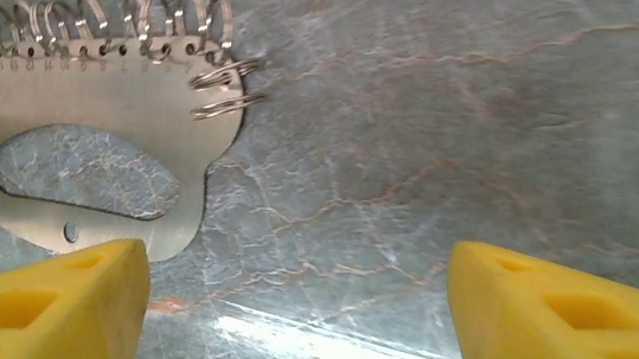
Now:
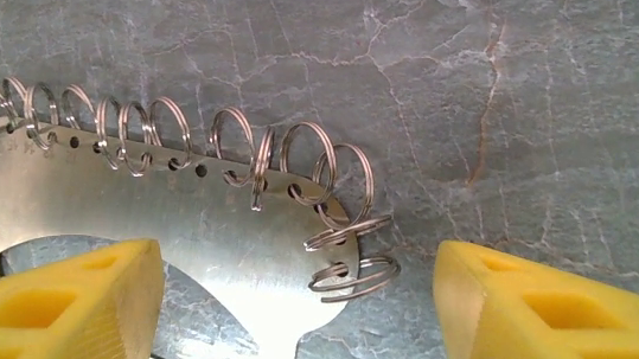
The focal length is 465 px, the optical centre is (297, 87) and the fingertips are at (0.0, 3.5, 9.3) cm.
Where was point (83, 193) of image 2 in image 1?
[42, 92]
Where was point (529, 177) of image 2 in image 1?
out of view
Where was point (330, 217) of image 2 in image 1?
[218, 63]
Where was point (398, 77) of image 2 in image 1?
out of view
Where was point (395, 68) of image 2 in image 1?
out of view
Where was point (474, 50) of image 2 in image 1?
out of view
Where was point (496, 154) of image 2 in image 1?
out of view
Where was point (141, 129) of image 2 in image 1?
[76, 26]
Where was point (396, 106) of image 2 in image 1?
out of view
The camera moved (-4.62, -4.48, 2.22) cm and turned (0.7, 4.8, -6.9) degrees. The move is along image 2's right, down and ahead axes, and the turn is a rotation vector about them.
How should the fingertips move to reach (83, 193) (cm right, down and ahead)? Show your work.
In image 1: (42, 92)
Lens distortion: small
Corrected for the turn = (42, 92) rotated by (-0.7, -4.8, 6.9) degrees = (-10, 63)
Disparity in y = 63 - 193 = -130 px
Pixels from centre = 63 - 87 = -24 px
Depth = (focal length * move down - pixels from centre * move ahead) / disparity = (465 * (-4.48) - (-24) * 2.22) / (-130) = (-2083.2 - (-53.28)) / (-130) = -2029.92 / (-130) = 15.6 cm
Right of the camera = (x - centre x) * depth / focal length = (83 - 297) * 15.6 / 465 = -7.2 cm
Down from the camera = (y - centre y) * depth / focal length = (193 - 87) * 15.6 / 465 = 3.6 cm
From the fingertips = (right, down, depth) - fingertips = (-7.2, 3.6, 15.6) - (0.0, 3.5, 9.3) = (-7.2, 0.1, 6.3) cm
Between the fingers? no
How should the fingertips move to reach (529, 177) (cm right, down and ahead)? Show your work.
In image 1: out of view, so can't triangulate
Depth: about 11.3 cm
Right of the camera = (x - centre x) * depth / focal length = (529 - 297) * 11.3 / 465 = 5.6 cm
Down from the camera = (y - centre y) * depth / focal length = (177 - 87) * 11.3 / 465 = 2.2 cm
From the fingertips = (right, down, depth) - fingertips = (5.6, 2.2, 11.3) - (0.0, 3.5, 9.3) = (5.6, -1.3, 2.0) cm
Between the fingers? no
